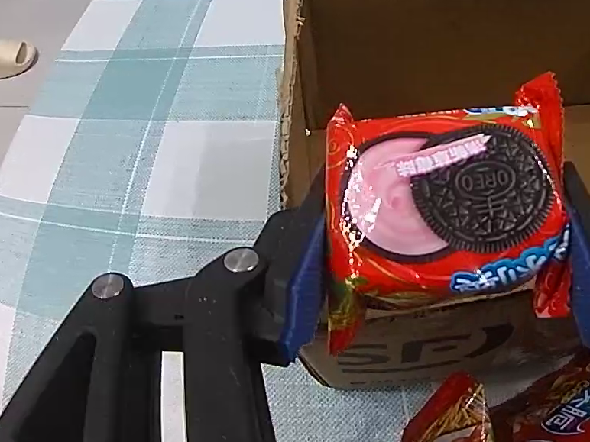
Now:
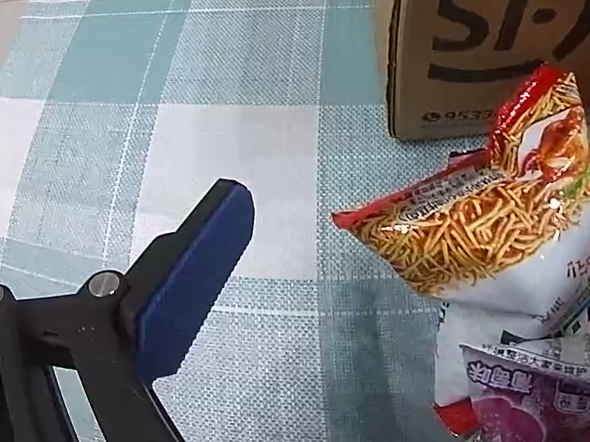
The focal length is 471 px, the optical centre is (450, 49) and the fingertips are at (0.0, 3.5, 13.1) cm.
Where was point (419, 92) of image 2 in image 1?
[338, 375]
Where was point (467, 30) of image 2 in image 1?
[368, 358]
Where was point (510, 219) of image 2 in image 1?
out of view
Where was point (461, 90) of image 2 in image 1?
[378, 374]
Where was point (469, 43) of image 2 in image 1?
[373, 362]
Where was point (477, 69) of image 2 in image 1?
[388, 369]
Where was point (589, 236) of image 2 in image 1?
out of view
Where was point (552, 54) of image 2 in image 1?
[464, 357]
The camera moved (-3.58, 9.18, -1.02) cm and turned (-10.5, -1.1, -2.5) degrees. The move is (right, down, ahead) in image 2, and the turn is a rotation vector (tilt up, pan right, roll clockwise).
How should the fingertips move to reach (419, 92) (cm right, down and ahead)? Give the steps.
In image 1: (338, 375)
Lens distortion: too large to triangulate
Estimated depth ≈ 19.5 cm
Right of the camera = (x − centre x) × depth ÷ focal length = (419 − 450) × 19.5 ÷ 471 = -1.3 cm
Down from the camera = (y − centre y) × depth ÷ focal length = (92 − 49) × 19.5 ÷ 471 = 1.8 cm
From the fingertips = (right, down, depth) − fingertips = (-1.3, 1.8, 19.5) − (0.0, 3.5, 13.1) = (-1.3, -1.7, 6.4) cm
Between the fingers? no
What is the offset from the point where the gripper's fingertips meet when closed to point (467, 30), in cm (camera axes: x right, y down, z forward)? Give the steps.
In image 1: (368, 358)
Lens distortion: too large to triangulate
Estimated depth ≈ 16.8 cm
Right of the camera = (x − centre x) × depth ÷ focal length = (467 − 450) × 16.8 ÷ 471 = 0.6 cm
Down from the camera = (y − centre y) × depth ÷ focal length = (30 − 49) × 16.8 ÷ 471 = -0.7 cm
From the fingertips = (right, down, depth) − fingertips = (0.6, -0.7, 16.8) − (0.0, 3.5, 13.1) = (0.6, -4.2, 3.7) cm
Between the fingers? no
